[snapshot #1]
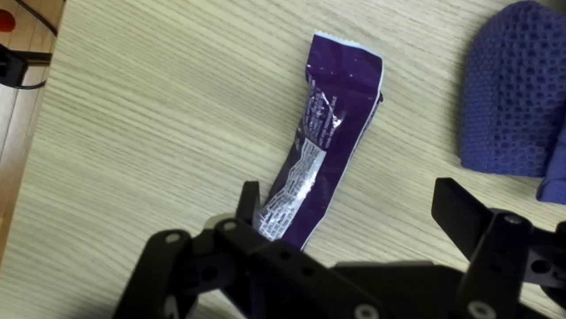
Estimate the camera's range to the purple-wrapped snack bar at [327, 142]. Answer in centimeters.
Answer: around 16.7 centimeters
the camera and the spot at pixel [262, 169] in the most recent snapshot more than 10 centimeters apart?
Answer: yes
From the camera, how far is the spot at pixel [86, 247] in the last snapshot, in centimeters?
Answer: around 23.1 centimeters
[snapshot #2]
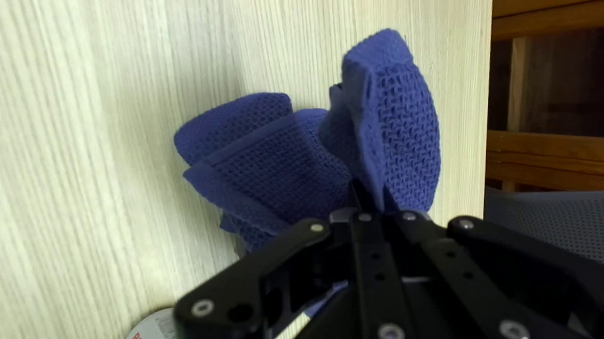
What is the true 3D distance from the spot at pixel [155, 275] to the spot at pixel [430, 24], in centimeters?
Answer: around 38.0 centimeters
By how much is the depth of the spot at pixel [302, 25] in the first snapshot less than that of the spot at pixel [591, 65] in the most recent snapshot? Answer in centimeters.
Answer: 140.0 centimeters
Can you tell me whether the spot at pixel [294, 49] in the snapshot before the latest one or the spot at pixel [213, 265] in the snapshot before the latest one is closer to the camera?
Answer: the spot at pixel [213, 265] in the snapshot before the latest one
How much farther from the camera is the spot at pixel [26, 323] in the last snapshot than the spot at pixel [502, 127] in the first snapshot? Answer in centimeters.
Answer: 2.7 centimeters
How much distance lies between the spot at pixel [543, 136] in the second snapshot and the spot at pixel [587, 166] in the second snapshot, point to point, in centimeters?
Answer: around 14.0 centimeters
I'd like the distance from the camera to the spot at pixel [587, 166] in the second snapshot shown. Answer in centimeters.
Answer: around 98.5 centimeters
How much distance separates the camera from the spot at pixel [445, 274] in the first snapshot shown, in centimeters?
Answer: around 9.0 centimeters
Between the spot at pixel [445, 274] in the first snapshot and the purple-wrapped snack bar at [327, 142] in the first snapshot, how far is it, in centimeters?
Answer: around 9.0 centimeters
